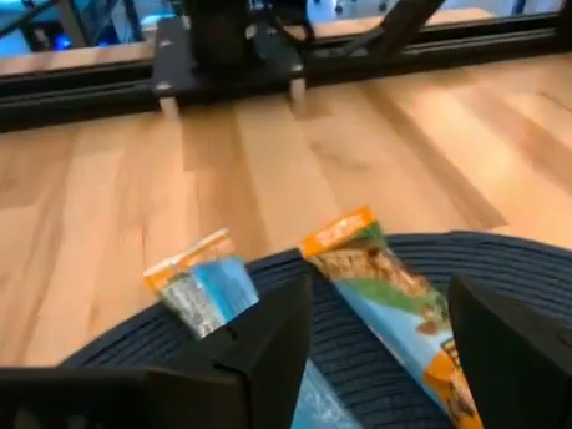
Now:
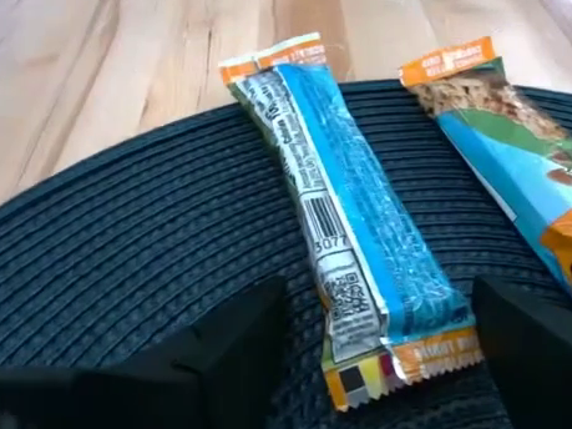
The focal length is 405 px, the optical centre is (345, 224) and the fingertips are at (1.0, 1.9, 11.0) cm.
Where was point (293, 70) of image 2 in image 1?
[208, 270]
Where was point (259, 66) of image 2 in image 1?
[179, 270]
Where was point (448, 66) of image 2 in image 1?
[337, 235]
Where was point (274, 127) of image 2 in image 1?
[203, 328]
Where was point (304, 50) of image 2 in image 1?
[216, 246]
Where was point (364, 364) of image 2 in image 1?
out of view
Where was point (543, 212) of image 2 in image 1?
[419, 360]
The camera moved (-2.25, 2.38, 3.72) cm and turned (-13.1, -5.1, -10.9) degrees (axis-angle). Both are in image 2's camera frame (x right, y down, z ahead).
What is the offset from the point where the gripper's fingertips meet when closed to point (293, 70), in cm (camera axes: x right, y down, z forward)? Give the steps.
In image 1: (208, 270)
Lens distortion: small
Corrected for the turn = (208, 270) rotated by (13.1, 5.1, 10.9) degrees = (249, 155)
Disparity in y = 155 − 70 = 85 px
Pixels from centre = 155 − 224 = -69 px
Depth = (focal length × move down − pixels from centre × move ahead) ÷ disparity = (405 × 2.38 − (-69) × 3.72) ÷ 85 = (963.9 − (-256.68)) ÷ 85 = 1220.58 ÷ 85 = 14.4 cm
Right of the camera = (x − centre x) × depth ÷ focal length = (293 − 345) × 14.4 ÷ 405 = -1.8 cm
Down from the camera = (y − centre y) × depth ÷ focal length = (70 − 224) × 14.4 ÷ 405 = -5.5 cm
From the fingertips = (right, down, depth) − fingertips = (-1.8, -5.5, 14.4) − (1.0, 1.9, 11.0) = (-2.8, -7.4, 3.4) cm
Between the fingers? no
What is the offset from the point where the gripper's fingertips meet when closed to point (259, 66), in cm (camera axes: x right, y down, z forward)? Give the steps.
In image 1: (179, 270)
Lens distortion: small
Corrected for the turn = (179, 270) rotated by (13.1, 5.1, 10.9) degrees = (222, 149)
Disparity in y = 149 − 66 = 83 px
Pixels from centre = 149 − 224 = -75 px
Depth = (focal length × move down − pixels from centre × move ahead) ÷ disparity = (405 × 2.38 − (-75) × 3.72) ÷ 83 = (963.9 − (-279)) ÷ 83 = 1242.9 ÷ 83 = 15.0 cm
Right of the camera = (x − centre x) × depth ÷ focal length = (259 − 345) × 15.0 ÷ 405 = -3.2 cm
Down from the camera = (y − centre y) × depth ÷ focal length = (66 − 224) × 15.0 ÷ 405 = -5.9 cm
From the fingertips = (right, down, depth) − fingertips = (-3.2, -5.9, 15.0) − (1.0, 1.9, 11.0) = (-4.2, -7.8, 4.0) cm
Between the fingers? no
